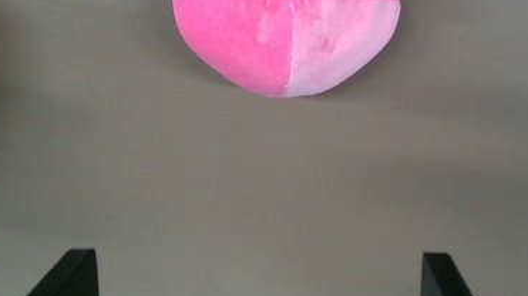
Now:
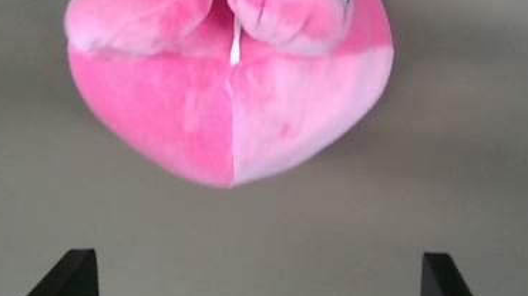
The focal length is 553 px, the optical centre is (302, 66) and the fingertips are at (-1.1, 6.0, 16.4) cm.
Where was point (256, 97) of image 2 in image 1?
[309, 15]
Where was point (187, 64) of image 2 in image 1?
out of view
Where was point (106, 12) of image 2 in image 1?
out of view
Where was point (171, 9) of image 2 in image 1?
out of view
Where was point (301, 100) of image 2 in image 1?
[336, 23]
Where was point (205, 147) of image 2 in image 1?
[272, 52]
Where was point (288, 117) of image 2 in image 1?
[327, 34]
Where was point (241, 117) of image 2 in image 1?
[298, 28]
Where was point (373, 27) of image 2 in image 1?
out of view
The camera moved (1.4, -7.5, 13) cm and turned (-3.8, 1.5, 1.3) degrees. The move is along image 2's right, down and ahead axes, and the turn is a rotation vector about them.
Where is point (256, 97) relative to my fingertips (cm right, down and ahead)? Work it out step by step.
In image 1: (309, 15)
Lens distortion: small
With the camera's turn undone = (309, 15) rotated by (3.8, -1.5, -1.3) degrees = (293, -22)
Disparity in y = -22 - 97 = -119 px
Pixels from centre = -22 - 66 = -88 px
Depth = (focal length * move down - pixels from centre * move ahead) / disparity = (553 * (-7.5) - (-88) * 13) / (-119) = (-4147.5 - (-1144)) / (-119) = -3003.5 / (-119) = 25.2 cm
Right of the camera = (x - centre x) * depth / focal length = (256 - 302) * 25.2 / 553 = -2.1 cm
Down from the camera = (y - centre y) * depth / focal length = (97 - 66) * 25.2 / 553 = 1.4 cm
From the fingertips = (right, down, depth) - fingertips = (-2.1, 1.4, 25.2) - (-1.1, 6.0, 16.4) = (-1.0, -4.6, 8.8) cm
Would the fingertips close on that exact spot? no
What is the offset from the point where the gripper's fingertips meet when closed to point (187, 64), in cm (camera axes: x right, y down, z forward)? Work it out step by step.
In image 1: out of view, so can't triangulate
Estimated depth: about 24.9 cm
Right of the camera = (x - centre x) * depth / focal length = (187 - 302) * 24.9 / 553 = -5.2 cm
Down from the camera = (y - centre y) * depth / focal length = (64 - 66) * 24.9 / 553 = -0.1 cm
From the fingertips = (right, down, depth) - fingertips = (-5.2, -0.1, 24.9) - (-1.1, 6.0, 16.4) = (-4.1, -6.1, 8.5) cm
Would the fingertips close on that exact spot? no
